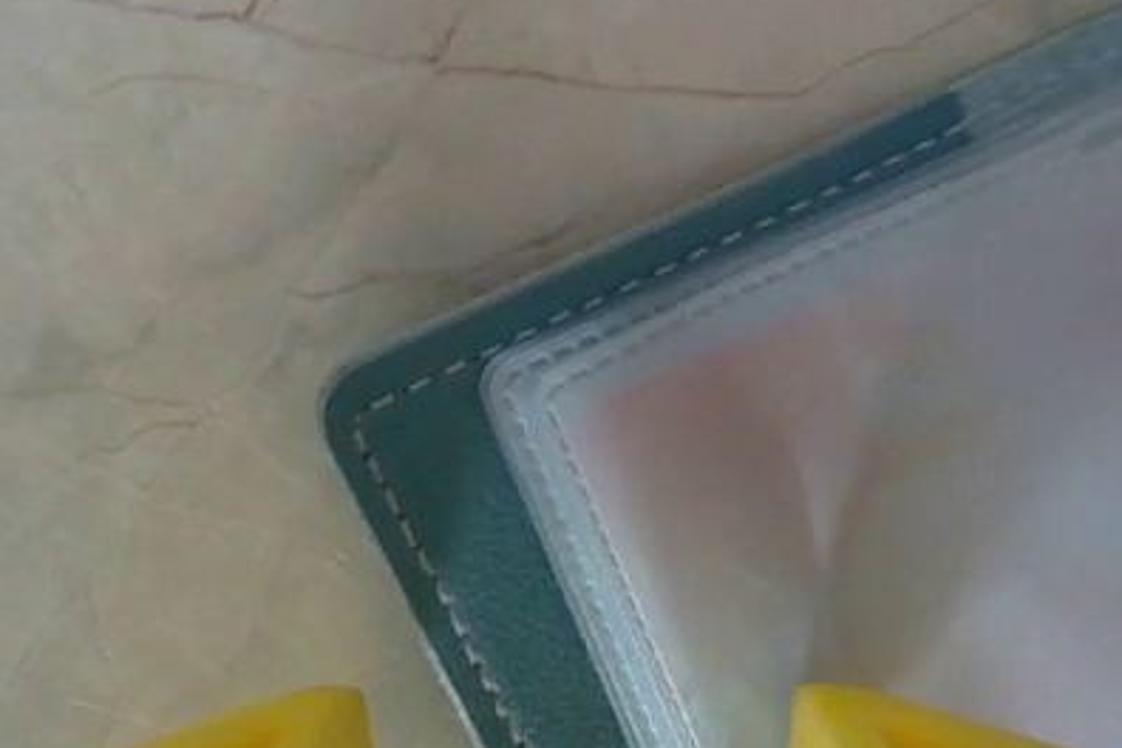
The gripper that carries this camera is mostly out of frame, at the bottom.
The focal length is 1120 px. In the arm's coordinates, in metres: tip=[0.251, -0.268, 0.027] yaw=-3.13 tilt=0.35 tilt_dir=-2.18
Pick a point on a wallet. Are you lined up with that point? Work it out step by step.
Wallet: at (1055, 412)
Spot straight below the gripper: (574, 731)
Offset right in the image: about 0.043 m
Offset up in the image: about 0.025 m
Image right, in the arm's axes = (cos(yaw), sin(yaw)) = (cos(-3.13), sin(-3.13)) = (-1.000, -0.012)
Image up, in the arm's axes = (-sin(yaw), cos(yaw)) = (0.012, -1.000)
Move = offset right * image right + offset up * image up = 0.043 * (-1.000, -0.012) + 0.025 * (0.012, -1.000) = (-0.043, -0.026) m
New position = tip + move = (0.251, -0.268) + (-0.043, -0.026) = (0.208, -0.294) m
Length of the move = sqrt((-0.043)^2 + (-0.026)^2) = 0.050 m
Lined up (within 0.02 m)? 0.050 >= 0.02, so no
